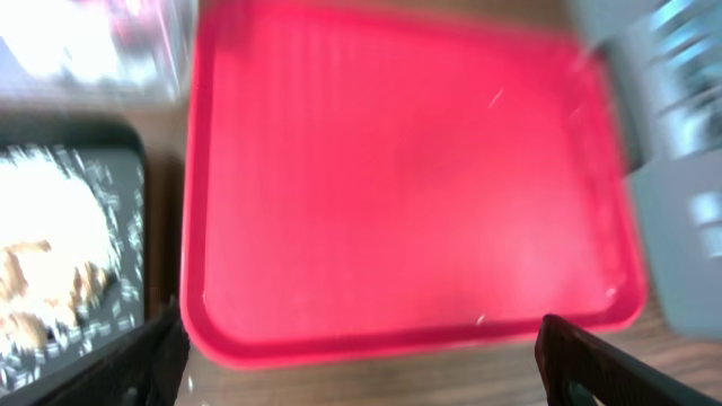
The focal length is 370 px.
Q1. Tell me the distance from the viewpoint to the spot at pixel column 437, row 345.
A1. 0.280 meters

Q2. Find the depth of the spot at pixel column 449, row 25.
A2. 0.358 meters

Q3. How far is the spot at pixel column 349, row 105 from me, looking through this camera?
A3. 0.318 meters

